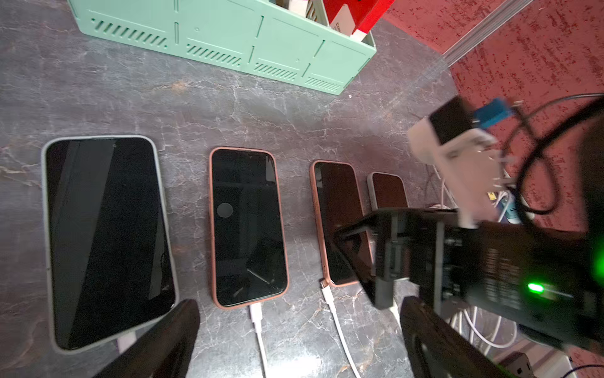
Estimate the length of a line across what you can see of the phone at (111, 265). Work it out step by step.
Actual size ~ 15.0 cm
Endpoints: (104, 136), (115, 337)
Size in the image = sqrt((115 - 104)**2 + (337 - 136)**2) = 201 px
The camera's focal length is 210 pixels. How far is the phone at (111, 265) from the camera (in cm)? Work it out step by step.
Depth = focal length * actual size / size in the image = 210 * 15.0 / 201 = 15.7 cm
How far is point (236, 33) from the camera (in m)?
0.238
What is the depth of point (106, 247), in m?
0.163
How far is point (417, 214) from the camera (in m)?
0.152
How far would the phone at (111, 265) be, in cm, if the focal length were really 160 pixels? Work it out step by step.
Depth = focal length * actual size / size in the image = 160 * 15.0 / 201 = 11.9 cm
